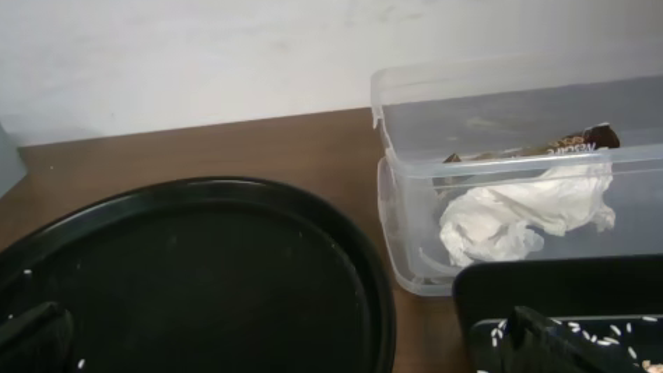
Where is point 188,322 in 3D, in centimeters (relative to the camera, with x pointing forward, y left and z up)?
(32.5, 10.5, -9.8)

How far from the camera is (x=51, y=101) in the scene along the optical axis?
61.7 centimetres

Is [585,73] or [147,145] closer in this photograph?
[585,73]

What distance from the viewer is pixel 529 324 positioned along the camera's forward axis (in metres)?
0.09

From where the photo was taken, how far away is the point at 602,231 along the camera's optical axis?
305 millimetres

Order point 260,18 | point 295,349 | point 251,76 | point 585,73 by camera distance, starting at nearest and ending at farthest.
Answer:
point 295,349 → point 585,73 → point 260,18 → point 251,76

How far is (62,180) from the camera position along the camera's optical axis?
0.54 meters

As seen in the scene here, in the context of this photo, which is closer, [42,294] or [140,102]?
[42,294]

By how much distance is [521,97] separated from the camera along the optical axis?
1.510ft

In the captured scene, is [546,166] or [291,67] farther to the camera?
[291,67]

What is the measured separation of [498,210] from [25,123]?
670 mm

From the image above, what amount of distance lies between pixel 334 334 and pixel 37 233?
0.31 metres

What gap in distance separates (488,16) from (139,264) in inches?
18.89

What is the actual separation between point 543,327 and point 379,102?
30.7cm

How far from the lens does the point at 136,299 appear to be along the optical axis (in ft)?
1.15

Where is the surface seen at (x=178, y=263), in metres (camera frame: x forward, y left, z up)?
(0.380, 0.131, -0.066)

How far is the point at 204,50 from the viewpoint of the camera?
0.58 m

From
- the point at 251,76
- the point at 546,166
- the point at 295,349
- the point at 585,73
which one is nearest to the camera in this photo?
the point at 546,166

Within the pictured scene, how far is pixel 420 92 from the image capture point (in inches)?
17.34

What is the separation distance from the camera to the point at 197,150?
0.57m

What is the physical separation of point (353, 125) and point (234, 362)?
0.36m

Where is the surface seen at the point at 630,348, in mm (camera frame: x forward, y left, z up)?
(280, -168, -92)

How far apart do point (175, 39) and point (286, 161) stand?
0.23 metres
